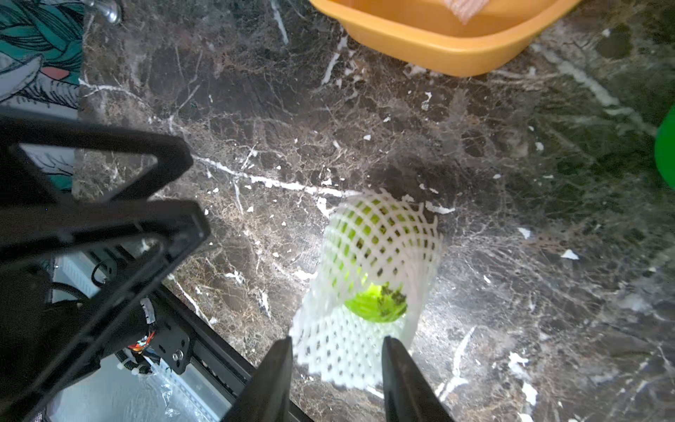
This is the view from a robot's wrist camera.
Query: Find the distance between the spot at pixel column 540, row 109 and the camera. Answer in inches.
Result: 6.1 in
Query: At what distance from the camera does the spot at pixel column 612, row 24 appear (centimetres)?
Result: 13.8 cm
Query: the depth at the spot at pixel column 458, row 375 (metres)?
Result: 0.192 m
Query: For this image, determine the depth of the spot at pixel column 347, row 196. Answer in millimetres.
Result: 214 mm
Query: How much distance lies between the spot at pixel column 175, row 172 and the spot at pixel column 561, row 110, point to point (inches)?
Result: 9.2 in
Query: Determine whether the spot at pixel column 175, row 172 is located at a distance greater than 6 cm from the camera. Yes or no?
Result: yes
